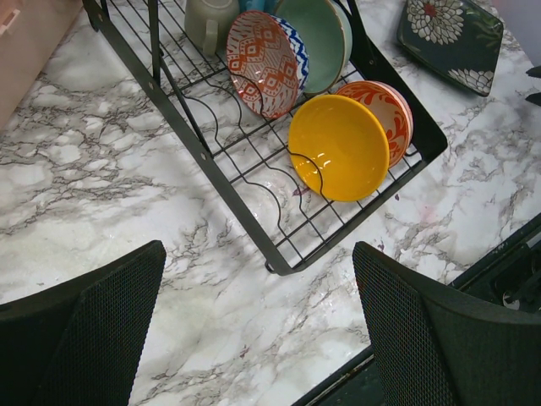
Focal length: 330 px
Query: In this image, should the gripper shift left or right to narrow the gap between itself and the mint green bowl at column 319, row 21?
Result: right
Query: Which way does the mint green bowl at column 319, row 21 have to go in the picture to reach the rack at column 239, row 147? Up or down?
Result: down
Query: The mint green bowl at column 319, row 21 stays put; if you carried the mug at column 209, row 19 there, would you move it right or left across the image?
Result: right
